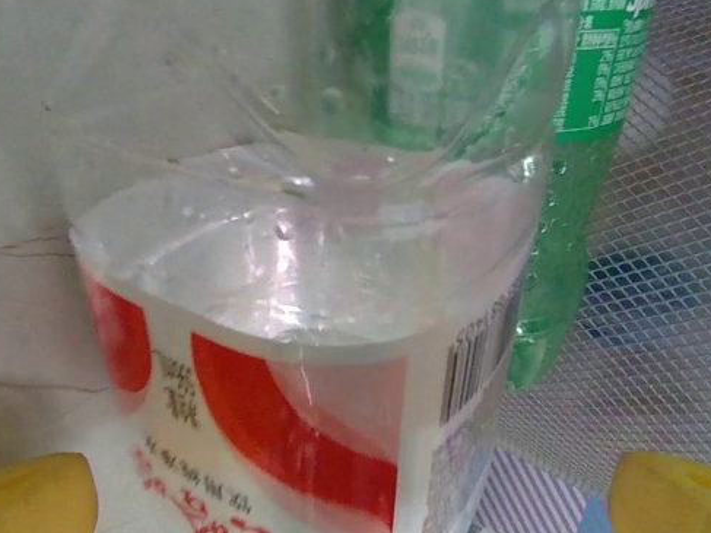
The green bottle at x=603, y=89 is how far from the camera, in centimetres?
I'd say 10 centimetres.

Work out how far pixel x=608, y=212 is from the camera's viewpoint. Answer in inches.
Pixel x=608, y=212 sits about 7 inches away.

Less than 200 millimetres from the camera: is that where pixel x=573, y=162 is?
yes

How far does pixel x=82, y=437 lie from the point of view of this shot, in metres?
I'd estimate 0.10 metres.

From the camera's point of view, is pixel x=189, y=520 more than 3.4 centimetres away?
yes

